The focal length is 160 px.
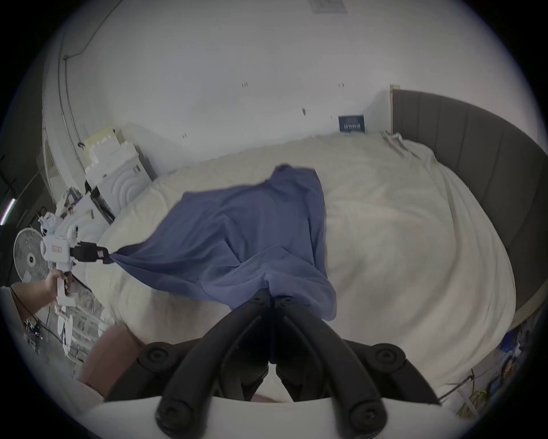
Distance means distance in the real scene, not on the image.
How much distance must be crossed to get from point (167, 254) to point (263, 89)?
107.4cm

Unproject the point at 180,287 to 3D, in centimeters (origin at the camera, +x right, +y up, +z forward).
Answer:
(-19.6, -14.0, 28.3)

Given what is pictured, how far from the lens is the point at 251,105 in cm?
91.7

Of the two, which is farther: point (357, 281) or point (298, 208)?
point (298, 208)

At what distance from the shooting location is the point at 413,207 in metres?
0.311

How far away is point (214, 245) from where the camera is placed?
37.4 centimetres

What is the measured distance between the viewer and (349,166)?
1.726 feet

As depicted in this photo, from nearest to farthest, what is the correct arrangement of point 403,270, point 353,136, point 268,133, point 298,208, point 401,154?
point 403,270
point 298,208
point 401,154
point 353,136
point 268,133

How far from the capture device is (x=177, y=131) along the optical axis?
1.094 metres

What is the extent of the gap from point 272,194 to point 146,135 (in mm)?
1615

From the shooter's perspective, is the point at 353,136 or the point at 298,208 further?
the point at 353,136

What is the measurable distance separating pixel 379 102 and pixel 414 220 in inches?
37.87

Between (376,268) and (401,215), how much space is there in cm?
16.1

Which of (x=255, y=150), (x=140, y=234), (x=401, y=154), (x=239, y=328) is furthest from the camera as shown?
(x=255, y=150)

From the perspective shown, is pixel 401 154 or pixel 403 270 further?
pixel 401 154

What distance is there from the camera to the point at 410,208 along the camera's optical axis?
0.315 m

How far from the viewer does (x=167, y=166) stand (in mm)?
1348

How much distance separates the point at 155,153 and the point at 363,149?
175.6cm

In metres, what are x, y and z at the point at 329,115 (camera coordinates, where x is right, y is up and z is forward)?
(0.362, 0.682, 0.888)

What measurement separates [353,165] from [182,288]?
0.633 metres

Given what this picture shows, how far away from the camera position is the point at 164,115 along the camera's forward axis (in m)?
0.996

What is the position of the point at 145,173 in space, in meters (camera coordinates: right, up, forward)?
(-1.308, 0.475, 1.268)

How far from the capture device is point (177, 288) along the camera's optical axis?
0.283 m
